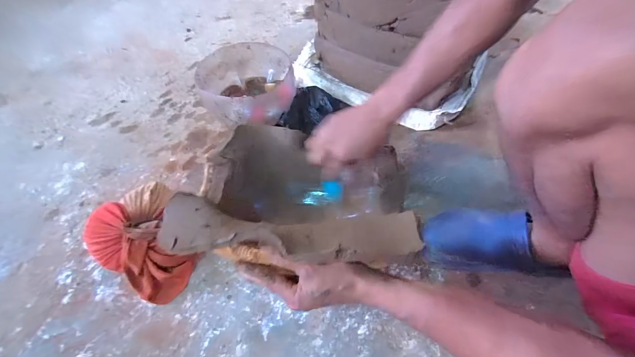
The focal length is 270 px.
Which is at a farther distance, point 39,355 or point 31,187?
point 31,187

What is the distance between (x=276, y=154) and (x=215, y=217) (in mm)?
230

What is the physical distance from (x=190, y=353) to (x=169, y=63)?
0.86 meters

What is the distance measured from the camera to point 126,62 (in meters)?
0.92

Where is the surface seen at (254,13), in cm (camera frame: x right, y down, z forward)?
(-26.1, -68.1, 113.1)

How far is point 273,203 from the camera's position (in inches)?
20.98

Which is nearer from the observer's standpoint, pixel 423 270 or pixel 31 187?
pixel 423 270

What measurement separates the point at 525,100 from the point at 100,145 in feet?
2.95

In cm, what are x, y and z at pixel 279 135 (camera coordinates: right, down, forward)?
(-7.6, -8.6, 55.3)

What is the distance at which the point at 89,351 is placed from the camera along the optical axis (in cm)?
45.9

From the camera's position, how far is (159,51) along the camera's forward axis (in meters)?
0.96

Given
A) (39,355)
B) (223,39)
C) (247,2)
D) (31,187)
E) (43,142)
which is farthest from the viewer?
(247,2)

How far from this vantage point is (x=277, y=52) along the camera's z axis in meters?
0.78

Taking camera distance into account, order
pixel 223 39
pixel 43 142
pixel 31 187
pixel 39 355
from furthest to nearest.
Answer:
pixel 223 39 > pixel 43 142 > pixel 31 187 > pixel 39 355

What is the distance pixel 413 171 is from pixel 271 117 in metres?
0.37

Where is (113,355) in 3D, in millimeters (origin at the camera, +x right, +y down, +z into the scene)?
(-338, 294, 455)

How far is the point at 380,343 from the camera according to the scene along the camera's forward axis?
448mm

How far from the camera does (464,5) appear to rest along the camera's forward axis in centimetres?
33.0

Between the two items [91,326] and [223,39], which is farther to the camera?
[223,39]

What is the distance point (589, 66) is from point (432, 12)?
47.0 cm

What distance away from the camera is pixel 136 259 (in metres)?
0.48

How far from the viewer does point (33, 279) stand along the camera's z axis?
0.52 m

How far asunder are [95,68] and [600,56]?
1.21 m
